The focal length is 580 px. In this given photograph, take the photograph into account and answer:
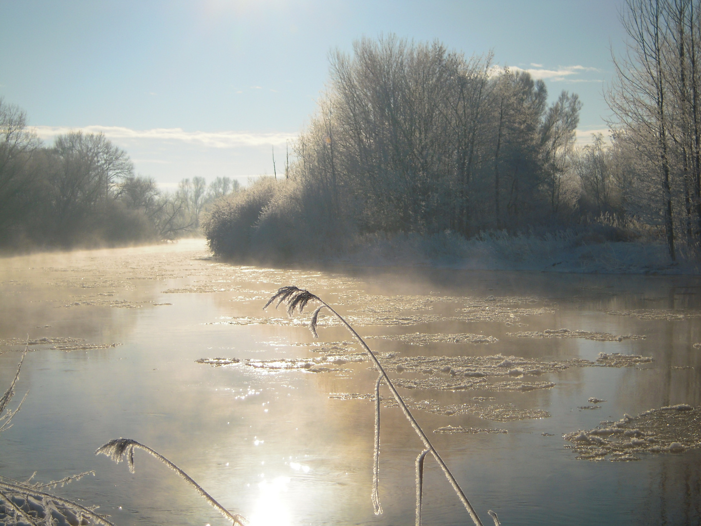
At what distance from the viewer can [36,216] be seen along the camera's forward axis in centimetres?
4284

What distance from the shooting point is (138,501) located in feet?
12.4

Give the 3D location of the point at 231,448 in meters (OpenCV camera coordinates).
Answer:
(-0.96, 1.49, 4.63)

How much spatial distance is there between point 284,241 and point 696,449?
28.9 metres

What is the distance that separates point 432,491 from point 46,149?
5428 centimetres

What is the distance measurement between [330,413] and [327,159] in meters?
26.0

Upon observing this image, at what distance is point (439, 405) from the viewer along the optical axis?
5.66 metres

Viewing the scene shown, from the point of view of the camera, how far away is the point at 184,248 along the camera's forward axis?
5791 cm

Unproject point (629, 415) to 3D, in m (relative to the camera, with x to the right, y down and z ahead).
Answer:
(2.55, 1.39, 5.26)

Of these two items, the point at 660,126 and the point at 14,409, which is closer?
the point at 14,409

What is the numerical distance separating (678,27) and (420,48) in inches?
493

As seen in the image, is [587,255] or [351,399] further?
[587,255]

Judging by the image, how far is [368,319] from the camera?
424 inches

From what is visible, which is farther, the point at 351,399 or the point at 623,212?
the point at 623,212

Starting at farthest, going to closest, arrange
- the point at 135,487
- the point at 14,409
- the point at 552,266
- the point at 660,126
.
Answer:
the point at 552,266 → the point at 660,126 → the point at 14,409 → the point at 135,487

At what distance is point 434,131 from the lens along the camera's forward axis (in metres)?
27.8

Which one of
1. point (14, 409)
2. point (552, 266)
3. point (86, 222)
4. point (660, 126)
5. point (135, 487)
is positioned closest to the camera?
point (135, 487)

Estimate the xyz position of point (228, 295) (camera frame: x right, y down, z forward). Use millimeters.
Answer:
(-3246, 862, 15312)

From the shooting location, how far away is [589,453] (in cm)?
444

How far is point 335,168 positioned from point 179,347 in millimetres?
22776

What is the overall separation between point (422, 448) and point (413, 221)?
78.1ft

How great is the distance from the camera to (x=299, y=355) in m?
8.05

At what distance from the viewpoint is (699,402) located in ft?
18.3
